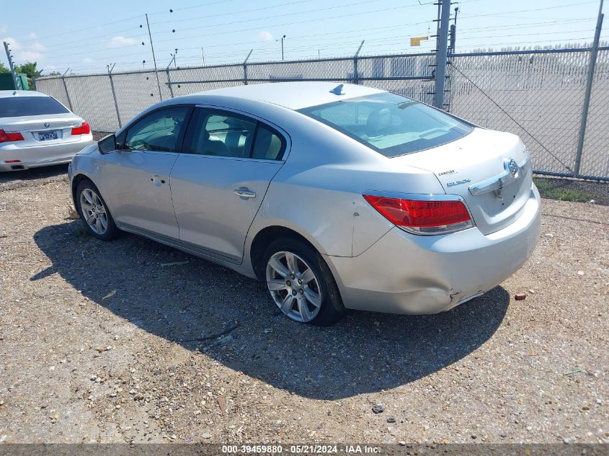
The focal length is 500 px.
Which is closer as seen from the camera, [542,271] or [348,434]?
[348,434]

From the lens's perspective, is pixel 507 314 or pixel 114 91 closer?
pixel 507 314

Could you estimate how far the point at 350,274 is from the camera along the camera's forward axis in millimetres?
3240

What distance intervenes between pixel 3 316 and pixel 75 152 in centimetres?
587

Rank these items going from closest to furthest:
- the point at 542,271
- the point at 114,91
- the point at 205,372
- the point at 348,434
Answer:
the point at 348,434 → the point at 205,372 → the point at 542,271 → the point at 114,91

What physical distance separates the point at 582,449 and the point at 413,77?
7.05 metres

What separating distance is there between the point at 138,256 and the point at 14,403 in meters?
2.35

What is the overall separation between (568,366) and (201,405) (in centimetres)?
226

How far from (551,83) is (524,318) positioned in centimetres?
509

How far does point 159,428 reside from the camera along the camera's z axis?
9.18 feet

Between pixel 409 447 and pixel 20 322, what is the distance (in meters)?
3.23

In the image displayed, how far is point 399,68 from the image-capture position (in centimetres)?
862

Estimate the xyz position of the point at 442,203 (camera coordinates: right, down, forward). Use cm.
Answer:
(81, -14, 293)

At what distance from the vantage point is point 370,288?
320 cm

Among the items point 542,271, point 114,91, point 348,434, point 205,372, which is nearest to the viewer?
point 348,434

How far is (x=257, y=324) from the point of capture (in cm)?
380

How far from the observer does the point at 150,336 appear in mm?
3719

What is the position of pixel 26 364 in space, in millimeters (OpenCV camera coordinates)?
(-1936, 953, 3471)

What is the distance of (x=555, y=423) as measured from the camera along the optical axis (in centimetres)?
264

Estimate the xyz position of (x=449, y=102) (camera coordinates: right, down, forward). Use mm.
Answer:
(2417, -2093, 8320)

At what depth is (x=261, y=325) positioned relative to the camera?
379 centimetres

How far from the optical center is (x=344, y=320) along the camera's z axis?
3771 mm

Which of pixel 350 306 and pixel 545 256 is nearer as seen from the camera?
pixel 350 306
